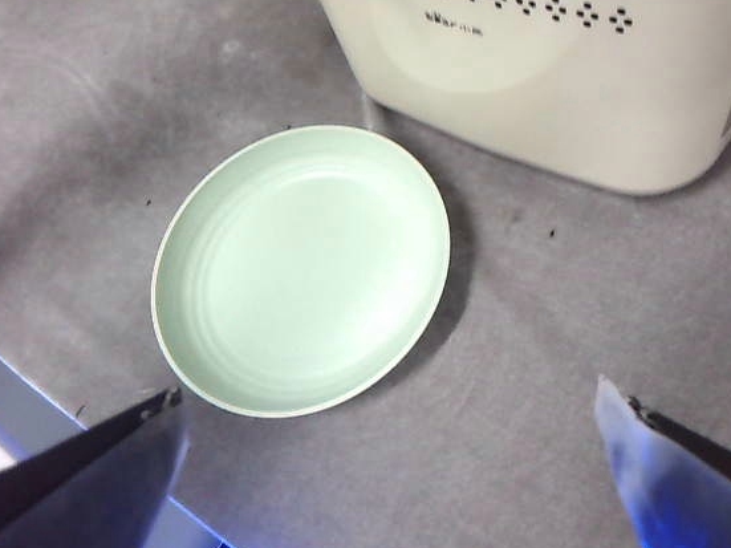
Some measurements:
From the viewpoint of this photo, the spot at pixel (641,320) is 32.6 centimeters away.
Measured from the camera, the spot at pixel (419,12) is 29.7 centimeters away.
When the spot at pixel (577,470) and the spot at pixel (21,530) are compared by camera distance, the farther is the spot at pixel (577,470).
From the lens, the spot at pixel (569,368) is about 32.7 centimeters away.
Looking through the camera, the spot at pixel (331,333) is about 37.1 centimeters away.
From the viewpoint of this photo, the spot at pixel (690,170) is 31.6 centimeters away.
